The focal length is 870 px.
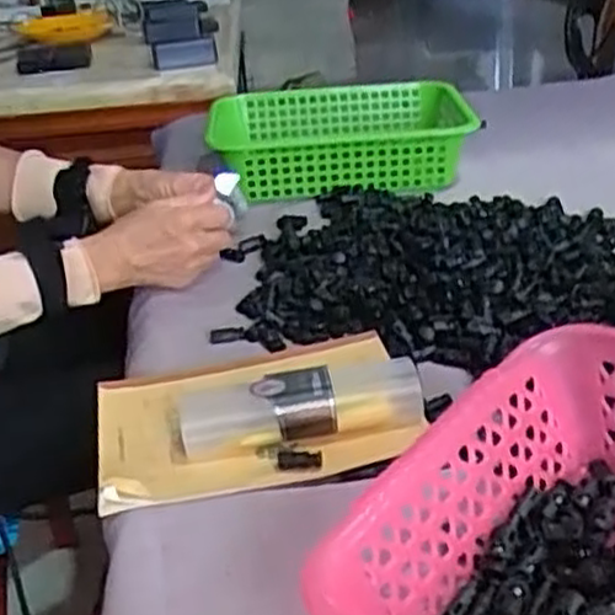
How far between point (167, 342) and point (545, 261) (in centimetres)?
32.4

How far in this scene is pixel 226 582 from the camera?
1.507 feet

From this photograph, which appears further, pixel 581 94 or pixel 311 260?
pixel 581 94

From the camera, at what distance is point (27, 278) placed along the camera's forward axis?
73.0cm

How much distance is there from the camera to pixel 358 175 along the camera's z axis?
959 millimetres

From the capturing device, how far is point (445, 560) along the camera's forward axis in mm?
417

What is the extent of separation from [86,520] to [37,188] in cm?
49.7

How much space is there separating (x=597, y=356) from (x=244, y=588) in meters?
0.218

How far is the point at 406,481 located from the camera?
0.409m

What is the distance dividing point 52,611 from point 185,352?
66.8 centimetres

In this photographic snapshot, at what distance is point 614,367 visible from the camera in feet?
1.470

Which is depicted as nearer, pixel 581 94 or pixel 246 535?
pixel 246 535

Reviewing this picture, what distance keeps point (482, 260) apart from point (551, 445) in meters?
0.281

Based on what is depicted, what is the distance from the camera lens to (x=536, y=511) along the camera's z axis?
442 mm

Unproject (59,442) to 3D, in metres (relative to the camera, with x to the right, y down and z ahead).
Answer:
(-0.228, 0.124, 0.821)

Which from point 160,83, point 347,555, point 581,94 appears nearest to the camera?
point 347,555

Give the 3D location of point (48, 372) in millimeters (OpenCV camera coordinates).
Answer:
(-234, 58, 806)

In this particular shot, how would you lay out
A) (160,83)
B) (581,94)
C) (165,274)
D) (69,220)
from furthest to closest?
(160,83)
(581,94)
(69,220)
(165,274)

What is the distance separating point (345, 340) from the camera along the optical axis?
2.246ft

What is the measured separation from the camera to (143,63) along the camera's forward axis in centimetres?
189.8

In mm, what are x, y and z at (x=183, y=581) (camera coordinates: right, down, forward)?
(-64, 142, 463)

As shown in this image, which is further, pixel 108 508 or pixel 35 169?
pixel 35 169

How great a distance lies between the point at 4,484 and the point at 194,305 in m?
0.236
